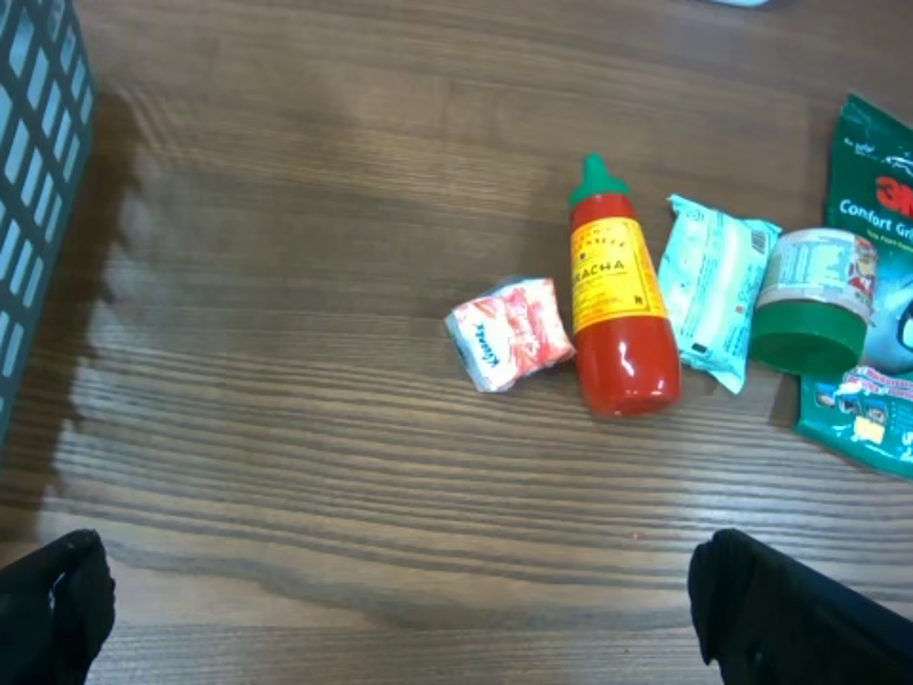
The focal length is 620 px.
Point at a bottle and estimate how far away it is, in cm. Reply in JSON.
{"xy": [622, 326], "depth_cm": 37.0}
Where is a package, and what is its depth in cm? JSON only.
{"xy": [719, 246], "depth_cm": 42.8}
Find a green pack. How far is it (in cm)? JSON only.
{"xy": [879, 411], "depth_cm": 43.5}
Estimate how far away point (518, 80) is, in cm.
46.3
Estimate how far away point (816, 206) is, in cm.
48.7
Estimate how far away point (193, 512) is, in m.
0.35
